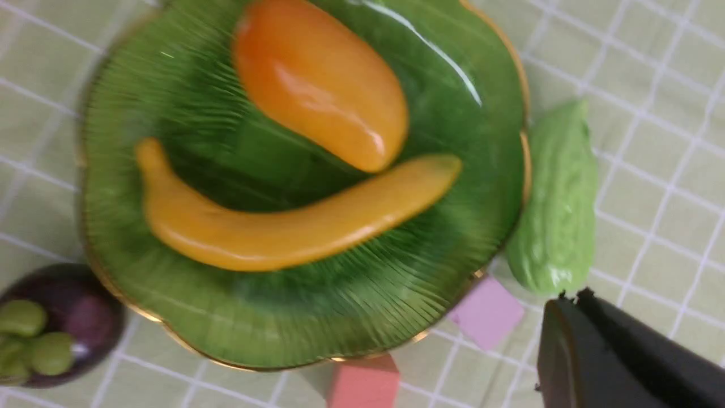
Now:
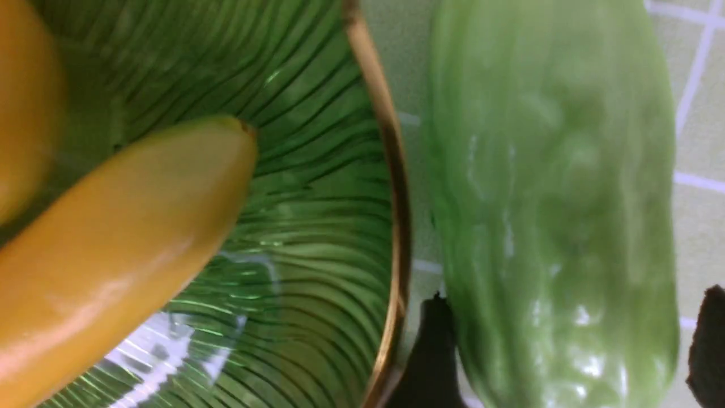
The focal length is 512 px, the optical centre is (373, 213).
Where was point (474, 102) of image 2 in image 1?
[564, 168]
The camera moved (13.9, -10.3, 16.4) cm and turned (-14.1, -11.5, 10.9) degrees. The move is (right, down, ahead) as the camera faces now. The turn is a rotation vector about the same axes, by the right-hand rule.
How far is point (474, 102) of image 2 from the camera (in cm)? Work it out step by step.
Same point in image 1: (564, 168)
Lens distortion: small
Without the rotation = (564, 168) rotated by (14.1, 11.5, -10.9) degrees = (683, -30)
Parallax in x = 683 − 474 = 209 px
Pixels from centre = 683 − 373 = 310 px
Depth = (focal length × move right − pixels from centre × move ahead) ÷ parallax = (512 × 13.9 − 310 × 16.4) ÷ 209 = (7116.8 − 5084) ÷ 209 = 2032.8 ÷ 209 = 9.7 cm
